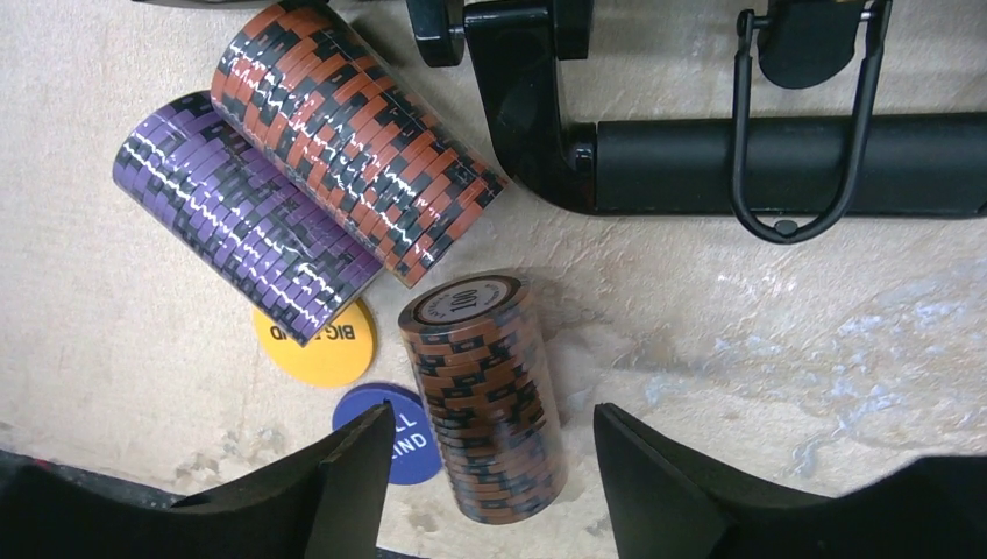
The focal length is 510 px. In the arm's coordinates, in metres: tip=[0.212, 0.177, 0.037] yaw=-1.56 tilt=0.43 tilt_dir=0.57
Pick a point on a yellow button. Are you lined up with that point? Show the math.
Yellow button: pixel (327, 363)
Where the gripper would land: (494, 410)
Offset right in the picture: about -0.072 m
Offset up in the picture: about -0.009 m (measured in the arm's xy plane; from this camera angle, the point appears above the landing spot)
Picture right, in the arm's axes = (cos(yaw), sin(yaw)) = (cos(-1.56), sin(-1.56)) = (0.011, -1.000)
Picture up, in the arm's axes = (-sin(yaw), cos(yaw)) = (1.000, 0.011)
Move = offset right * picture right + offset up * picture up = -0.072 * (0.011, -1.000) + (-0.009) * (1.000, 0.011) = (-0.010, 0.072) m
New position = tip + move = (0.212, 0.177) + (-0.010, 0.072) = (0.202, 0.249) m
Length of the move = sqrt((-0.010)^2 + 0.072^2) = 0.073 m
Lined up (within 0.02 m)? 0.073 >= 0.02, so no
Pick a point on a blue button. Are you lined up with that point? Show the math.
Blue button: pixel (416, 462)
Where the gripper would land: (494, 410)
Offset right in the picture: about -0.041 m
Offset up in the picture: about -0.052 m
Picture right, in the arm's axes = (cos(yaw), sin(yaw)) = (cos(-1.56), sin(-1.56)) = (0.011, -1.000)
Picture up, in the arm's axes = (-sin(yaw), cos(yaw)) = (1.000, 0.011)
Move = offset right * picture right + offset up * picture up = -0.041 * (0.011, -1.000) + (-0.052) * (1.000, 0.011) = (-0.052, 0.040) m
New position = tip + move = (0.212, 0.177) + (-0.052, 0.040) = (0.160, 0.217) m
Length of the move = sqrt((-0.052)^2 + 0.040^2) = 0.066 m
Lined up (within 0.02 m)? 0.066 >= 0.02, so no
